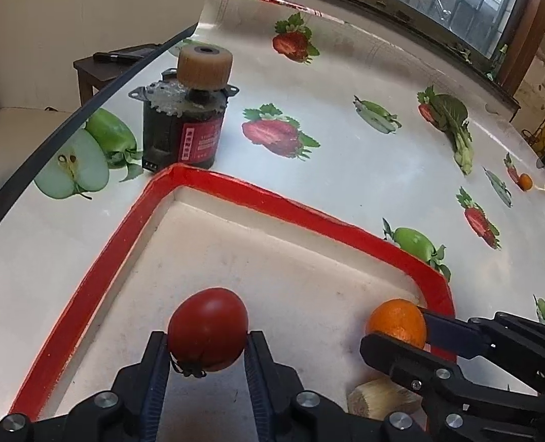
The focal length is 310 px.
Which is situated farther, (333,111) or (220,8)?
(220,8)

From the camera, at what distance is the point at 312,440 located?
6.2 cm

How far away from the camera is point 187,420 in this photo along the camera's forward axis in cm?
11.7

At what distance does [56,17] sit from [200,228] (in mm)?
1565

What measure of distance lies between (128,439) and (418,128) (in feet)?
1.663

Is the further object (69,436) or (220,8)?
(220,8)

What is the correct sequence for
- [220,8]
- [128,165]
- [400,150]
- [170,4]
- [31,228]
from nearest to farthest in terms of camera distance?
1. [31,228]
2. [128,165]
3. [400,150]
4. [220,8]
5. [170,4]

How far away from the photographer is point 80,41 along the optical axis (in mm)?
1103

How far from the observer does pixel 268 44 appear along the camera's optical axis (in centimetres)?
43.6

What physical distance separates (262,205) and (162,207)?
0.061 m

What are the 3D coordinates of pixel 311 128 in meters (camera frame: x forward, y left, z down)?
(0.317, -0.043, -0.096)

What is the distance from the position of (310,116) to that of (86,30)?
4.488 feet

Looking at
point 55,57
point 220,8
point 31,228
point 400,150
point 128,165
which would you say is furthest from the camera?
point 55,57

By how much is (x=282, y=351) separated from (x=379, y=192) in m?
0.186

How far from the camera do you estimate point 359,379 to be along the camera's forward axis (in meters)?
0.157

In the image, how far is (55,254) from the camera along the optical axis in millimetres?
142

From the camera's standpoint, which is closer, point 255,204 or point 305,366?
point 305,366

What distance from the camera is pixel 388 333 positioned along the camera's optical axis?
0.483ft

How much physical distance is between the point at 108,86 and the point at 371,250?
0.272 m

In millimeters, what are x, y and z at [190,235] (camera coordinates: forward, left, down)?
(184, 50, 8)

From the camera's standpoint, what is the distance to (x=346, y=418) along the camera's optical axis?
67 millimetres

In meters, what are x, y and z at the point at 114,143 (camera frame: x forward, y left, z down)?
(0.204, 0.112, -0.060)

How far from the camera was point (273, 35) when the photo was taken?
0.435 m
